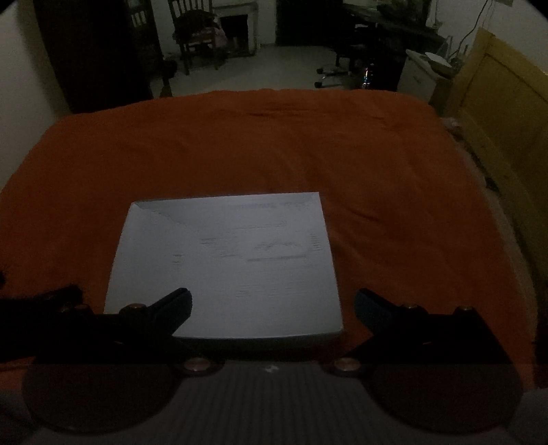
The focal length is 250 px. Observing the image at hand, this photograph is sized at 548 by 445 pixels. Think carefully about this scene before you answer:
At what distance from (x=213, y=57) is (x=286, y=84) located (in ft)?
3.268

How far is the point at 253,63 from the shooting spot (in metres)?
2.344

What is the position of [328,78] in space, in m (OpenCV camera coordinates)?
(0.482, -1.546, 2.130)

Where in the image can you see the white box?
[225,263]

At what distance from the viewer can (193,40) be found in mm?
1964

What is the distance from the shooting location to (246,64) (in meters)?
2.334

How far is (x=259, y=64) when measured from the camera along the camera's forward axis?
7.618 ft

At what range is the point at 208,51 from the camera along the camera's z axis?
85.39 inches

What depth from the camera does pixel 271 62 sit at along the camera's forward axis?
235.5cm

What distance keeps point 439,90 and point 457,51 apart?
581 millimetres

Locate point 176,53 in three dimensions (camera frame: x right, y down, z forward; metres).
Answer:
(-1.120, -2.011, 2.118)

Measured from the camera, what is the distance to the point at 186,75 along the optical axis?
7.427 ft

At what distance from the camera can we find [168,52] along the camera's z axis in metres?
2.093

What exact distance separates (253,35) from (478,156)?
2708mm
